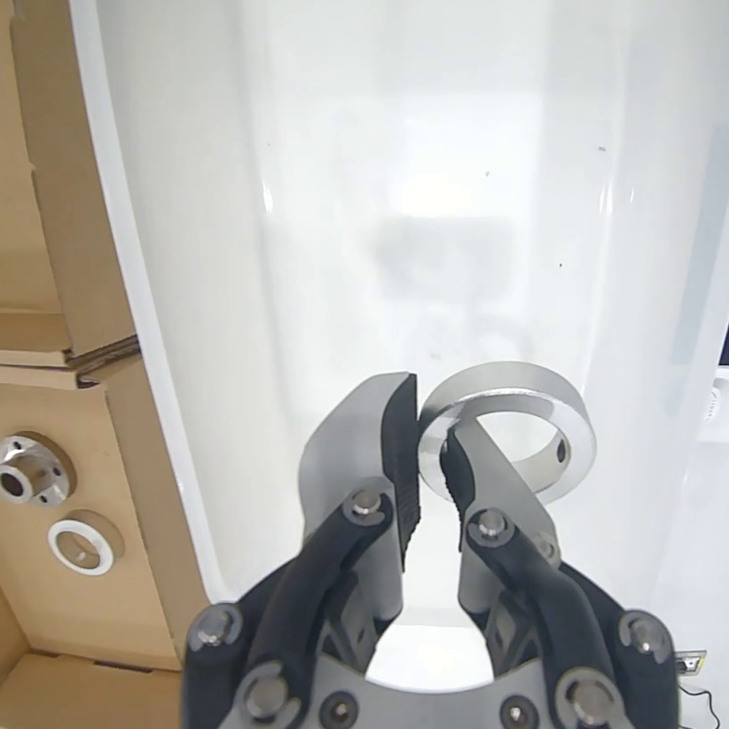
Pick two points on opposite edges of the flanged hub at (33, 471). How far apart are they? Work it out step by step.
Actual size ≈ 4.4 cm
Edge pixels: (29, 503), (38, 436)
Size in pixels = √((38 - 29)² + (503 - 436)²) = 68 px
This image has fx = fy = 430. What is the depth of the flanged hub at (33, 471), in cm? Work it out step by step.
Distance = focal length × actual size / size in pixels = 430 × 4.4 / 68 = 27.8 cm
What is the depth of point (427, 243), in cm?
21.2
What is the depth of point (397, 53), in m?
0.181
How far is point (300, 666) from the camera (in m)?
0.063
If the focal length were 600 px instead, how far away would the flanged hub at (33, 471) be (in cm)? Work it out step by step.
Distance = focal length × actual size / size in pixels = 600 × 4.4 / 68 = 38.8 cm
